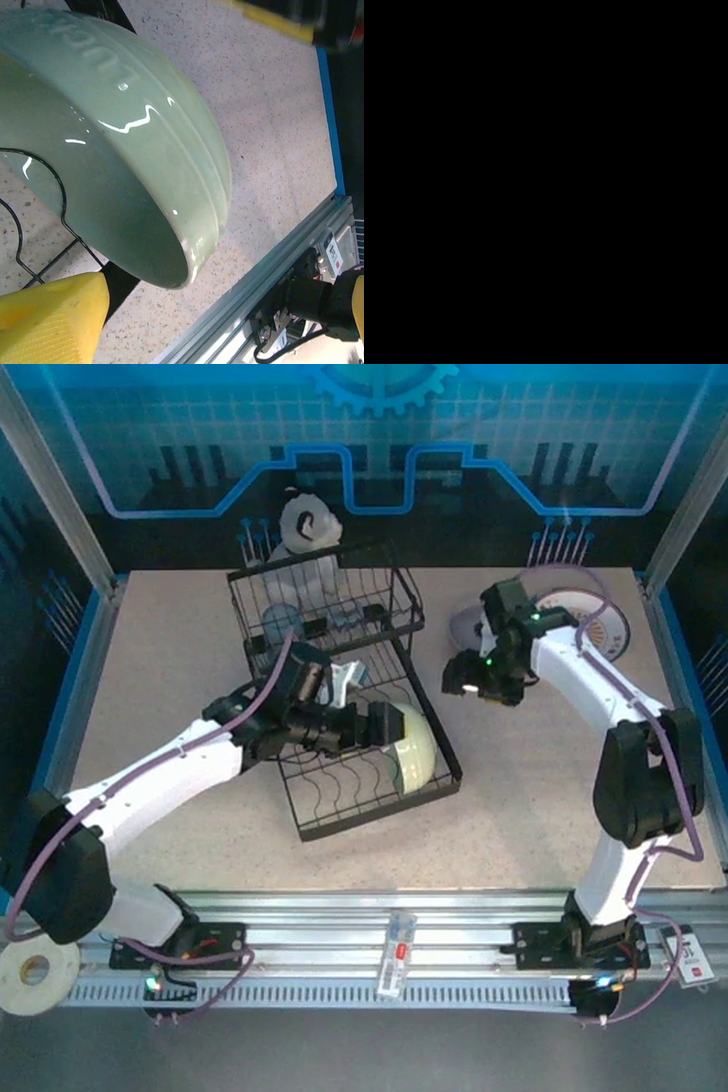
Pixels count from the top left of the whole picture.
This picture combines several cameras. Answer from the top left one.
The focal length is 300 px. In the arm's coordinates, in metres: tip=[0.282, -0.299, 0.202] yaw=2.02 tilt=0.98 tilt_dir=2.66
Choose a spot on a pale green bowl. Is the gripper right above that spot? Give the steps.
Pale green bowl: pixel (120, 151)
Where the gripper would land: (34, 235)
Error right in the picture ≈ -0.024 m (measured parallel to the ground, though from here the point appears right of the landing spot)
Error up in the picture ≈ 0.043 m
Picture right, in the arm's axes = (cos(yaw), sin(yaw)) = (cos(2.02), sin(2.02)) = (-0.434, 0.901)
Picture up, in the arm's axes = (-sin(yaw), cos(yaw)) = (-0.901, -0.434)
Move = error right * picture right + error up * picture up = -0.024 * (-0.434, 0.901) + 0.043 * (-0.901, -0.434) = (-0.028, -0.040) m
New position = tip + move = (0.282, -0.299) + (-0.028, -0.040) = (0.254, -0.339) m
Length of the move = sqrt((-0.028)^2 + (-0.040)^2) = 0.049 m
Lined up (within 0.02 m)? 0.049 >= 0.02, so no
